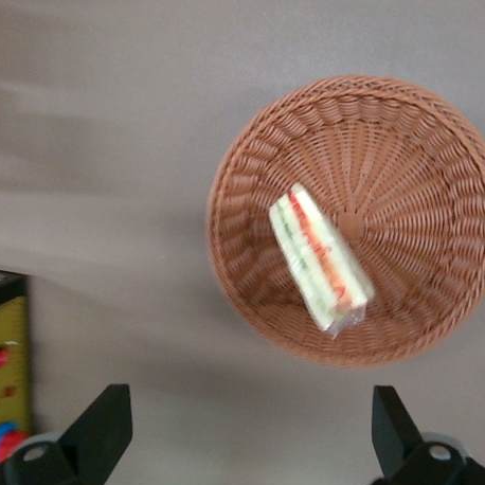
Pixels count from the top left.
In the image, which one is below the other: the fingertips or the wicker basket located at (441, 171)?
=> The fingertips
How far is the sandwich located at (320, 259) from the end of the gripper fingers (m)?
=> 0.220 m
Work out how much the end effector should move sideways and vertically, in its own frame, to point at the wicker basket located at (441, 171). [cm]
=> Right: 17.5 cm and up: 9.9 cm
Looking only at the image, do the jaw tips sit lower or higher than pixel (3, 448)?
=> Higher
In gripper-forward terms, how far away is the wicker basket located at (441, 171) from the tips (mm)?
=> 280 mm
